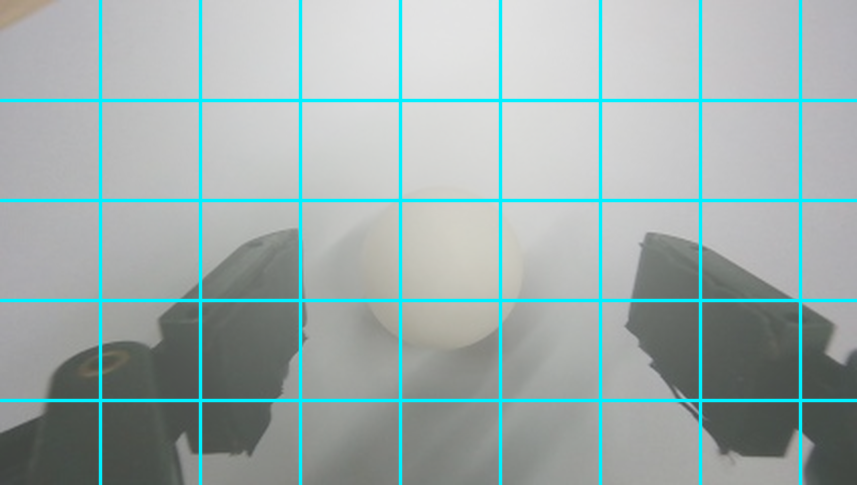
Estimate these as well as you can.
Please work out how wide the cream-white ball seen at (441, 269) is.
3.8 cm
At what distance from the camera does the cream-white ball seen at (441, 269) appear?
9.6 cm
